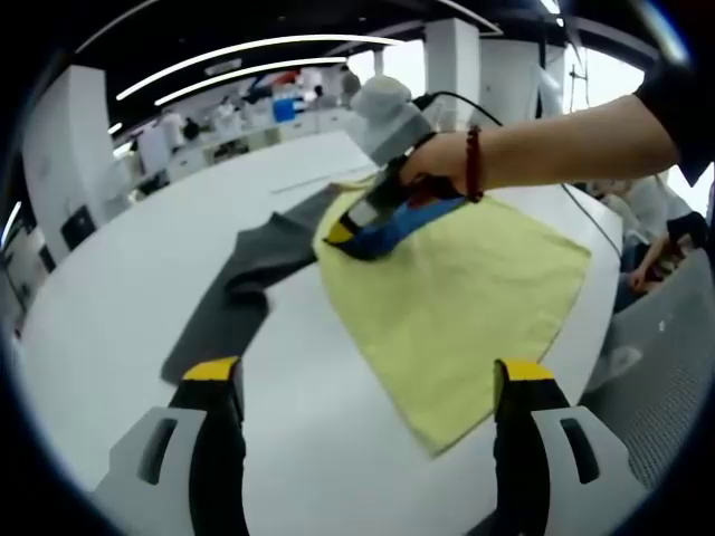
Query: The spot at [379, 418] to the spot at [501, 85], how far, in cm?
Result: approximately 512.7 centimeters
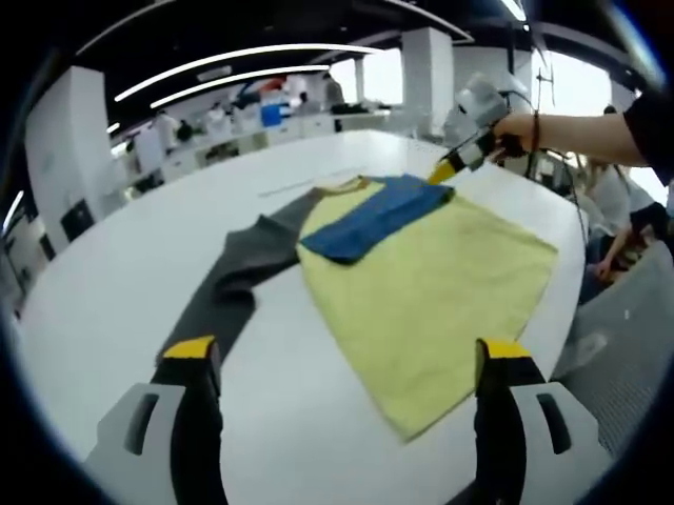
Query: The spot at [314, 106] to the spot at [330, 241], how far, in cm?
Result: approximately 488.6 centimeters
